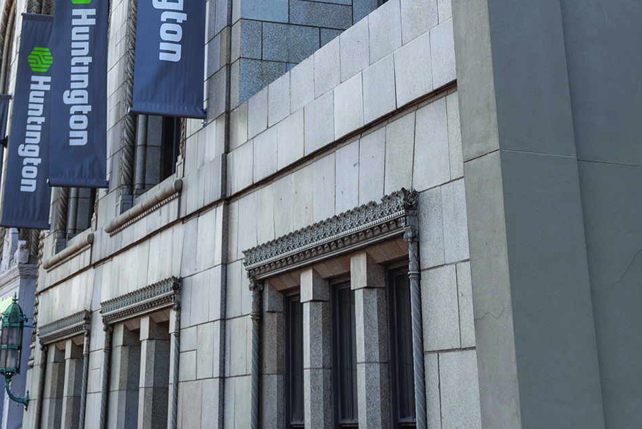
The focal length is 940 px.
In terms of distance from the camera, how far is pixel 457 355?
262 inches

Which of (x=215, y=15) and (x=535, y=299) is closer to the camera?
(x=535, y=299)

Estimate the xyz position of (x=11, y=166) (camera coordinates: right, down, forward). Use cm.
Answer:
(-582, -90, 1728)

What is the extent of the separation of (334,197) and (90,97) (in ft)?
22.1

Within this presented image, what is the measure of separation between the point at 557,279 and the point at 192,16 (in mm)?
6663

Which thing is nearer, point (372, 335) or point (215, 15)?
point (372, 335)

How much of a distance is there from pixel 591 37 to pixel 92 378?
9.89m

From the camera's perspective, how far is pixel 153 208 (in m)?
12.5

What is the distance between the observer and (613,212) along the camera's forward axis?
6328 millimetres

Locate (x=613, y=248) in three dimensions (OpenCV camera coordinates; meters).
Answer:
(1.84, 0.21, 6.25)

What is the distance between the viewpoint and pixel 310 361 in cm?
852

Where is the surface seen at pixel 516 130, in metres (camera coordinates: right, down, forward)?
(1.23, -0.54, 6.16)

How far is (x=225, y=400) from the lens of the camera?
32.6 feet

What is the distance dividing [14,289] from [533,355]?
1512cm

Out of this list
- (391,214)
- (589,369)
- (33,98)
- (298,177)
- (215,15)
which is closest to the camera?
(589,369)

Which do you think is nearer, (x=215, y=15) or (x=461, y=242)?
(x=461, y=242)

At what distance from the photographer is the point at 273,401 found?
365 inches

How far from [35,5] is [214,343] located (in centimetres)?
1434

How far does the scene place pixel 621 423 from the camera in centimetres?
596

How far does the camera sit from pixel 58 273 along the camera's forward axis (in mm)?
16900

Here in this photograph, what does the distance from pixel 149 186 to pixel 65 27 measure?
277 cm

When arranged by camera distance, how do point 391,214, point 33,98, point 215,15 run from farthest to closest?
point 33,98, point 215,15, point 391,214

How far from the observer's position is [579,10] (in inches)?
262
